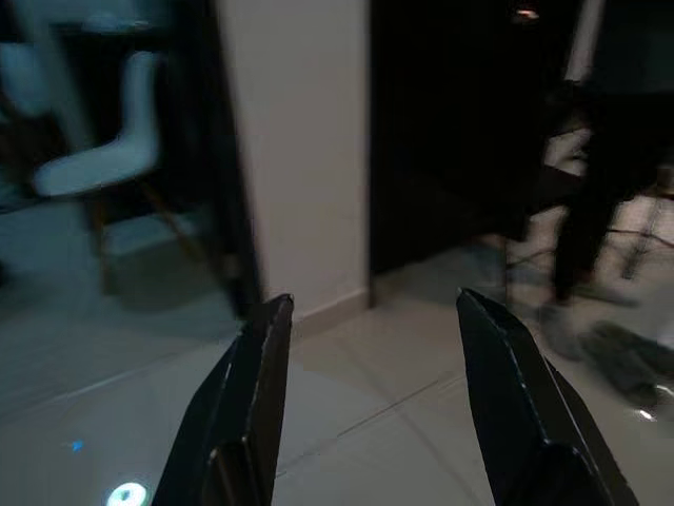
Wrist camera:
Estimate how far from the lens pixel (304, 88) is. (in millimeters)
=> Estimated at 880 millimeters.
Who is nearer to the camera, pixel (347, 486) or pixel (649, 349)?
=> Pixel (347, 486) is closer.
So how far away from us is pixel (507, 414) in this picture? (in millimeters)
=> Roughly 78 millimeters from the viewpoint.
